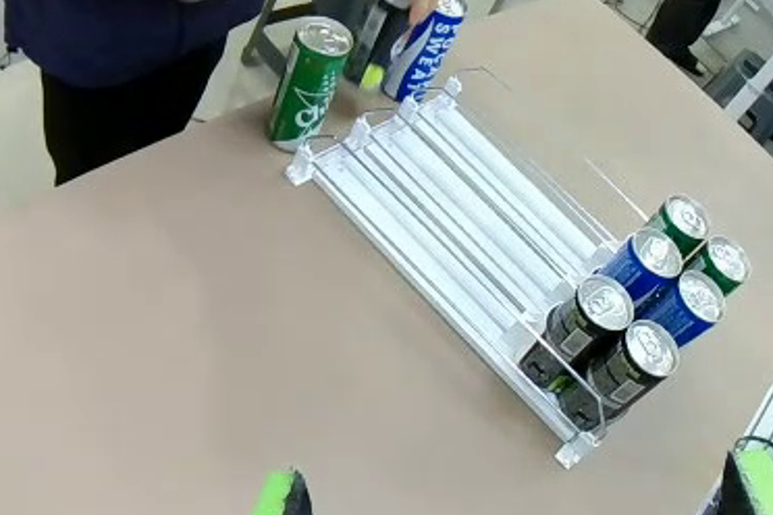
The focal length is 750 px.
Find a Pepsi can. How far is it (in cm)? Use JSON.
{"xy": [422, 50], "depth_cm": 76.3}
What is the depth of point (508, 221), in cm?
77.5
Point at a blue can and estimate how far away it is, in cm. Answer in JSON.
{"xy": [649, 262], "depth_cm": 61.5}
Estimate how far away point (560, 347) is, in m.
0.62
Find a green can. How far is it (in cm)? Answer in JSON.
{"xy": [321, 48], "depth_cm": 62.4}
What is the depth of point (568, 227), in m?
0.81
